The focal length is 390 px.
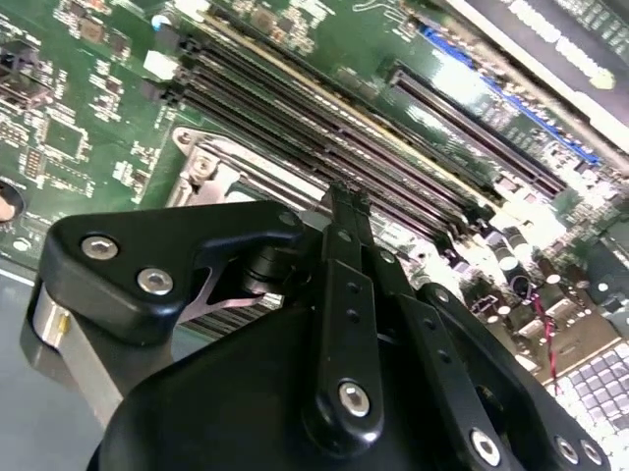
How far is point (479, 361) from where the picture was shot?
0.321 ft

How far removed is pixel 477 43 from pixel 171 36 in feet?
0.317

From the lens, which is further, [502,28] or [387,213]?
[387,213]

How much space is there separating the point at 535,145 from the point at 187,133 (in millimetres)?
146

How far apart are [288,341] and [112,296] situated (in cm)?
3.3

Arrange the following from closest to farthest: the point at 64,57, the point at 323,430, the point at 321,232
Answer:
the point at 323,430 → the point at 321,232 → the point at 64,57

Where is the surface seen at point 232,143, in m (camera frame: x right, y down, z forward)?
(-0.034, -0.038, 0.164)

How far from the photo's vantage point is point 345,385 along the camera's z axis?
64 millimetres

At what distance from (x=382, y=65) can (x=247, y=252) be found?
0.299 feet

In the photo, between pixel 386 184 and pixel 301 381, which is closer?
pixel 301 381

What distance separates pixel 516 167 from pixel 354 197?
6.8cm

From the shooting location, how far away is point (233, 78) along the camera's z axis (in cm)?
14.9

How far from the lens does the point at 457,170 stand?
169 millimetres

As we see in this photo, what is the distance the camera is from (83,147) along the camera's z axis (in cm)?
17.0

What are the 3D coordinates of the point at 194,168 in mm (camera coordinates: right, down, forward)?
(-51, -28, 168)

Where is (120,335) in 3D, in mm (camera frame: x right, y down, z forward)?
(-35, 18, 70)

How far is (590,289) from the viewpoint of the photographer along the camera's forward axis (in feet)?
0.638

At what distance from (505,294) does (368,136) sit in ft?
0.392

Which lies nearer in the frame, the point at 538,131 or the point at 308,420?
the point at 308,420

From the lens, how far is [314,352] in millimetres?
72

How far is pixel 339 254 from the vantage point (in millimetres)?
106

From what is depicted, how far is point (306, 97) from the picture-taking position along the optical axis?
0.494ft

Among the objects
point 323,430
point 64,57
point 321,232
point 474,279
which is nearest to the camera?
point 323,430
